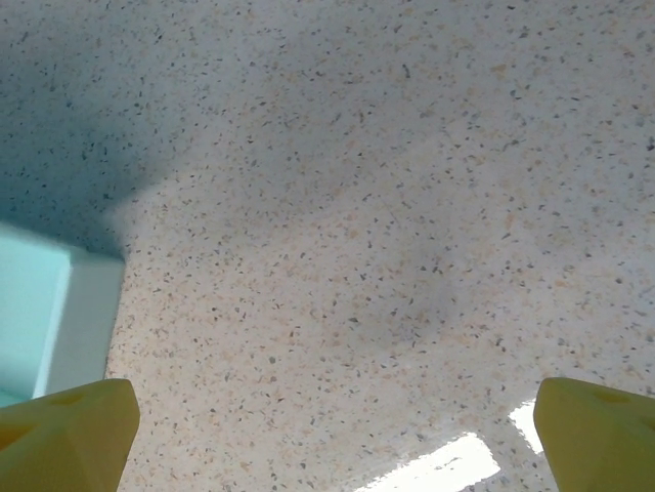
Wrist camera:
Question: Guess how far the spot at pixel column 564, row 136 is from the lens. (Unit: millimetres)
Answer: 190 millimetres

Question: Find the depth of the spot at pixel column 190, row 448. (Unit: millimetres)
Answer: 226 millimetres

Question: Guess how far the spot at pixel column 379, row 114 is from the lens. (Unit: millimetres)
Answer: 211 millimetres

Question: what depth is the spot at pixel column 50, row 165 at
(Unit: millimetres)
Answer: 256 millimetres

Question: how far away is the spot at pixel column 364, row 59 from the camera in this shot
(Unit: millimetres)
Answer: 213 millimetres

